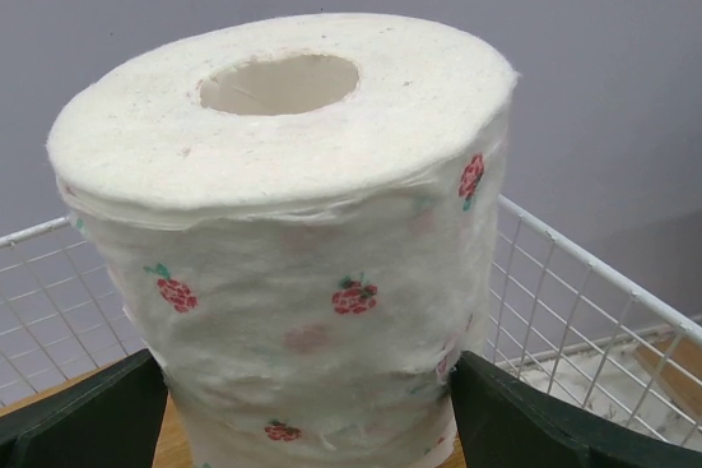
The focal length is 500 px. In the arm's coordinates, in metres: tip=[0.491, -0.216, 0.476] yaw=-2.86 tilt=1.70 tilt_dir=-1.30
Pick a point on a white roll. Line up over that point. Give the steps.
White roll: pixel (283, 184)
Where the gripper would land: (303, 364)
Error right in the image ≈ 0.007 m, ignoring height (the point only appears left of the landing spot because of the viewpoint)
Error up in the image ≈ -0.026 m, ignoring height (the point only appears above the landing spot because of the viewpoint)
Image right, in the arm's axes = (cos(yaw), sin(yaw)) = (cos(-2.86), sin(-2.86)) = (-0.961, -0.278)
Image up, in the arm's axes = (-sin(yaw), cos(yaw)) = (0.278, -0.961)
Move = error right × image right + error up × image up = 0.007 × (-0.961, -0.278) + (-0.026) × (0.278, -0.961) = (-0.014, 0.023) m
Goal = tip + move = (0.491, -0.216) + (-0.014, 0.023) = (0.477, -0.193) m
Distance to move = √((-0.014)² + 0.023²) = 0.027 m
Already lined up (within 0.02 m)? 0.027 ≥ 0.02, so no
